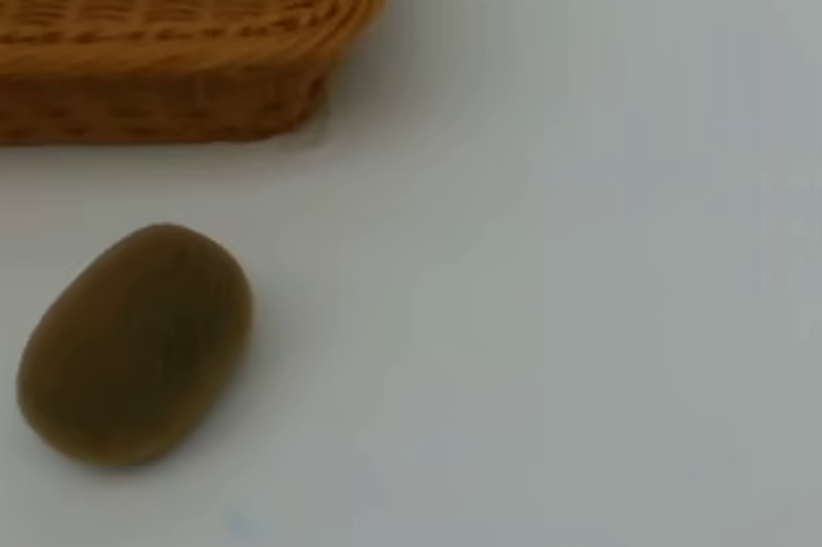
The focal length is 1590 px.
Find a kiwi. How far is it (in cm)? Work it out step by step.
Position in the image: (134, 344)
Edges: (47, 442), (232, 257)
Size in pixels = √((232 - 47)² + (442 - 257)²) = 262 px
Real size ≈ 7.8 cm
Depth = focal length × real size / size in pixels = 1590 × 7.8 / 262 = 47.3 cm
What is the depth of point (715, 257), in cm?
50.3
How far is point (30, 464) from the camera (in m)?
0.47
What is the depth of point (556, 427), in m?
0.46
